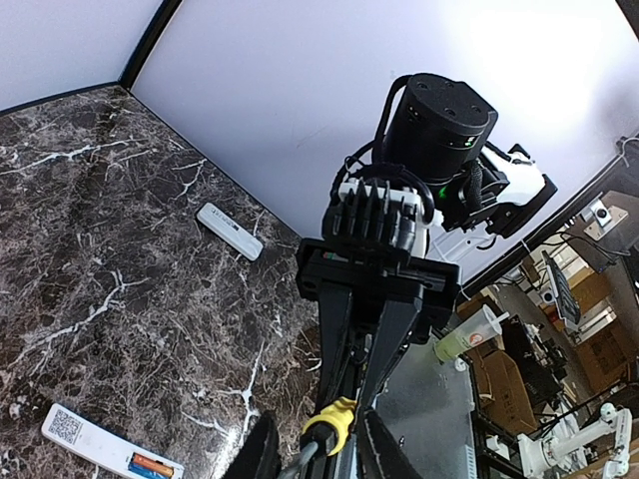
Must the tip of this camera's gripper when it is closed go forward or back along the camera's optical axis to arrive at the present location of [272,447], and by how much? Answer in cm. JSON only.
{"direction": "back", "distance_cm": 1.7}

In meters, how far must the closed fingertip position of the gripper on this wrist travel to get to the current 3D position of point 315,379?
0.462

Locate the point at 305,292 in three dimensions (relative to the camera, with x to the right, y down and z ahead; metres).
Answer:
(-0.004, 0.035, 0.226)

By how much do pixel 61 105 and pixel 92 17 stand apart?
0.581 ft

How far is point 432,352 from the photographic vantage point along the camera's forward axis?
840 mm

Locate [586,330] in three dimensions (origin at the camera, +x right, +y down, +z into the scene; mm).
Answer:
(4636, 1515, 4330)

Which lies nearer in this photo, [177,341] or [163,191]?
[177,341]

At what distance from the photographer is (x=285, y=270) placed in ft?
2.165

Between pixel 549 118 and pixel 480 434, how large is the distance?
31.24 inches

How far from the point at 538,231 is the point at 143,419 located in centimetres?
87.3

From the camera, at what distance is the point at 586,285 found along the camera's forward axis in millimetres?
4350

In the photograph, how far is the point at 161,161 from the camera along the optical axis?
608mm

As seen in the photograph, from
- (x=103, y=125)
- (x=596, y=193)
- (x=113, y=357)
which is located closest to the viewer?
(x=113, y=357)

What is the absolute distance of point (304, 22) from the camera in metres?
0.613

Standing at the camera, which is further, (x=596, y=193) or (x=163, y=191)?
(x=596, y=193)

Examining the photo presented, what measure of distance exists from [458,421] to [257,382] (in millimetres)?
568

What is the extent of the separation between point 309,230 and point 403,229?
28.54 inches

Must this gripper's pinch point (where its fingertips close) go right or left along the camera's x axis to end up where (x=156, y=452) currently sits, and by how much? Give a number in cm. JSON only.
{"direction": "left", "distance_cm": 16.8}

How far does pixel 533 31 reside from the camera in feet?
1.678

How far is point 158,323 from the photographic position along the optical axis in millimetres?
402

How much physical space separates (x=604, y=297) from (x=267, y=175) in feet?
19.987

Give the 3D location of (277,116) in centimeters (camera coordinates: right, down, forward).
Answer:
(-7.5, -27.6, 72.4)

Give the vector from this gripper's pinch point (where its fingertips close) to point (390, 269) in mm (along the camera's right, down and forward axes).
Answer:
(44, -37, 102)

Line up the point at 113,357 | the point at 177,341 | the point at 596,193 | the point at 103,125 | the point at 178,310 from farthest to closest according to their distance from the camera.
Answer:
the point at 596,193, the point at 103,125, the point at 178,310, the point at 177,341, the point at 113,357

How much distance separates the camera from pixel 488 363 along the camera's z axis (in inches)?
83.20

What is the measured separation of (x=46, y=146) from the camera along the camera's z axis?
424 mm

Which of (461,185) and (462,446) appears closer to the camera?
(461,185)
